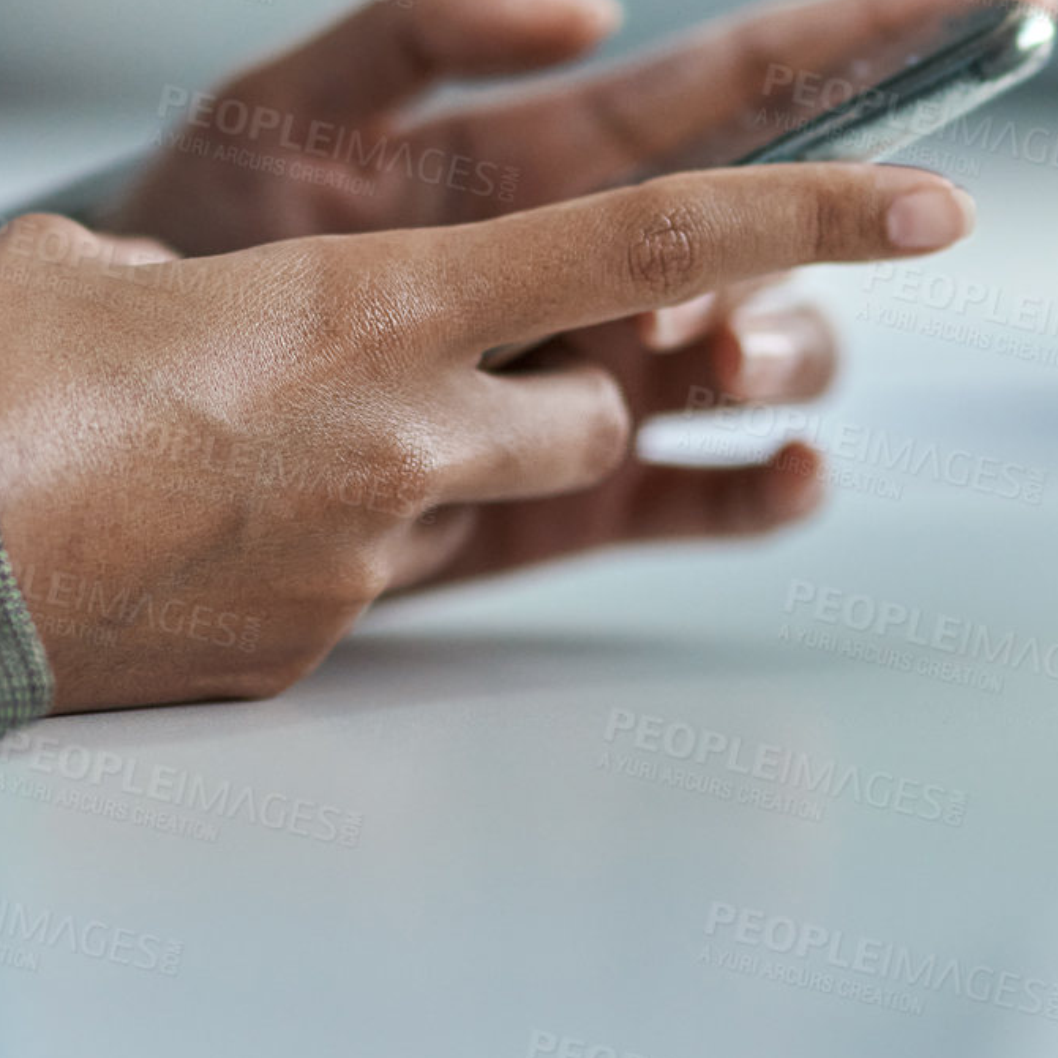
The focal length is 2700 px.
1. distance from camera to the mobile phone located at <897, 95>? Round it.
0.49m
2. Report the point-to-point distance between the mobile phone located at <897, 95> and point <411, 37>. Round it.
0.15m
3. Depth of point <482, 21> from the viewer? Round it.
0.61m
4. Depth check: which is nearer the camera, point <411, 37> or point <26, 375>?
Point <26, 375>
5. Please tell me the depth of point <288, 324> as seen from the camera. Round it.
0.47m
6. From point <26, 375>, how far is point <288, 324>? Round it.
0.05m
